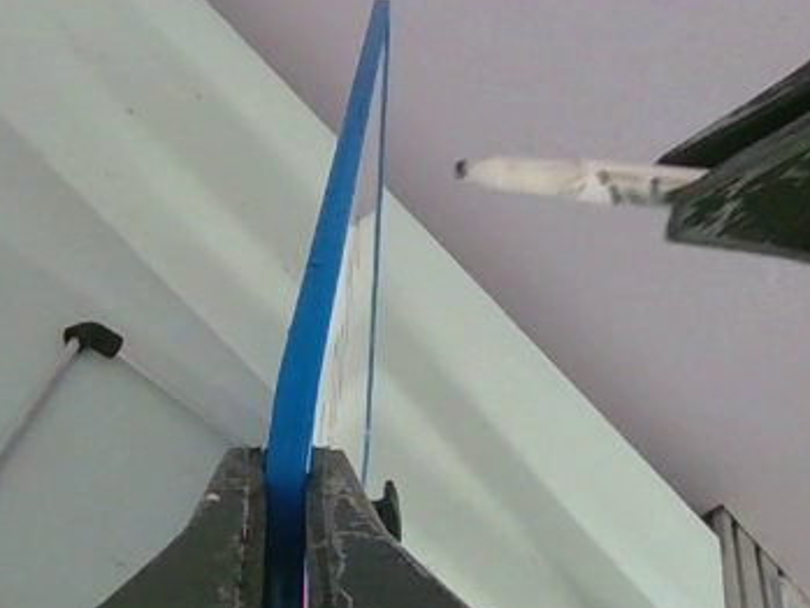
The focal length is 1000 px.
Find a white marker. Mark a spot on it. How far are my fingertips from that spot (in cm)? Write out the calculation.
Where the fingertips would meet: pixel (293, 472), depth: about 14.9 cm
White marker: pixel (602, 182), depth: about 24.3 cm
Forward = object depth - fingertip depth = 24.3 - 14.9 = 9.4 cm
Right of the fingertips: about 7.4 cm
Down from the fingertips: about -5.9 cm
Straight-line distance = sqrt(forward^2 + right^2 + down^2) = sqrt(9.4^2 + 7.4^2 + (-5.9)^2) = 13.3 cm
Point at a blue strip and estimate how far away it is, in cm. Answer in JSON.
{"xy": [293, 407], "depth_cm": 13.9}
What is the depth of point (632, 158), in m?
0.779
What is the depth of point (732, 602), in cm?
74.5
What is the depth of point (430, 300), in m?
0.733
